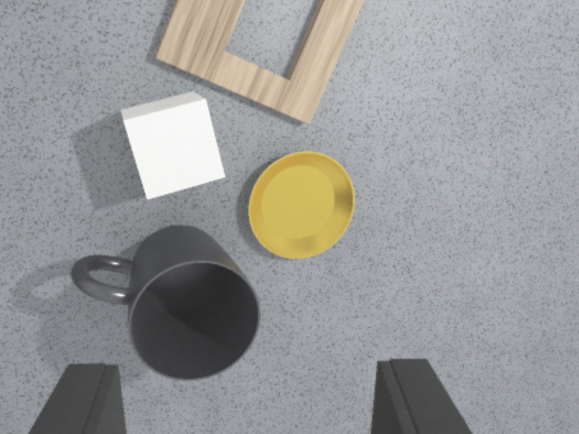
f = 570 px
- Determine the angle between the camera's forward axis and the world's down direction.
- 25 deg
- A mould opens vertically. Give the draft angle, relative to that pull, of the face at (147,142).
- 90 deg
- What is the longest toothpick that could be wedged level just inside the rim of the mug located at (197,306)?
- 7 cm
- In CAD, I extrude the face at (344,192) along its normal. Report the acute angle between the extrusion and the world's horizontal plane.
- 48 deg
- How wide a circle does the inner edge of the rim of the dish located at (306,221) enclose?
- 8 cm
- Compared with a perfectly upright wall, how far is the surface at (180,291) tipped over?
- 90 deg
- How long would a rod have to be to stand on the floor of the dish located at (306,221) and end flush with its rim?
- 1 cm
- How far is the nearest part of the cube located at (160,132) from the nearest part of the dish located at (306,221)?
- 3 cm
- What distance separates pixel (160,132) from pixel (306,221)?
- 14 cm
